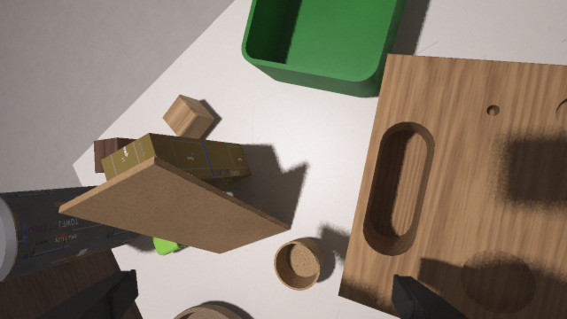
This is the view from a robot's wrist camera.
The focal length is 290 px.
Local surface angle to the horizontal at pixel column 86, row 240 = 90 degrees
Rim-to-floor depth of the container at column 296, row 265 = 2 cm
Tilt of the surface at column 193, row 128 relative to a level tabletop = 89 degrees
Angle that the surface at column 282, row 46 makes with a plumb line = 90 degrees
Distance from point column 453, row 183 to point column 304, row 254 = 14 cm
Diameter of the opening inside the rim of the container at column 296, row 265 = 3 cm
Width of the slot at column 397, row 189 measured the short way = 3 cm
